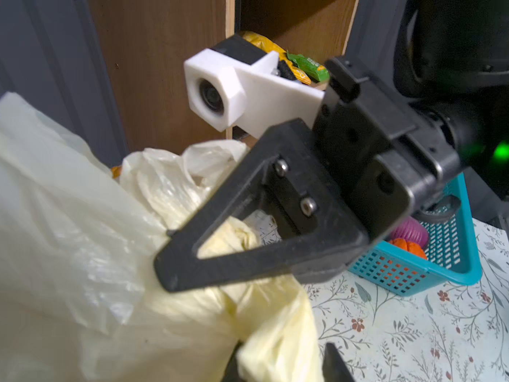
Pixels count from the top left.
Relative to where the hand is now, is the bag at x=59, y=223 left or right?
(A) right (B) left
B
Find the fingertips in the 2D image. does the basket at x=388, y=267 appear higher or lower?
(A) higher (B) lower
A
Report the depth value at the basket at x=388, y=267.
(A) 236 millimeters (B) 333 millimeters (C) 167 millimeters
B
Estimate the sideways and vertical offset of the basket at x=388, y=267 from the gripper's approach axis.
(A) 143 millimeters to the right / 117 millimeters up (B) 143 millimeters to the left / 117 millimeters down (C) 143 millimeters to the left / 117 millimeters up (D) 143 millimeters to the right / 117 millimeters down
D
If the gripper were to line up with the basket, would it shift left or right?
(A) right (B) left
A
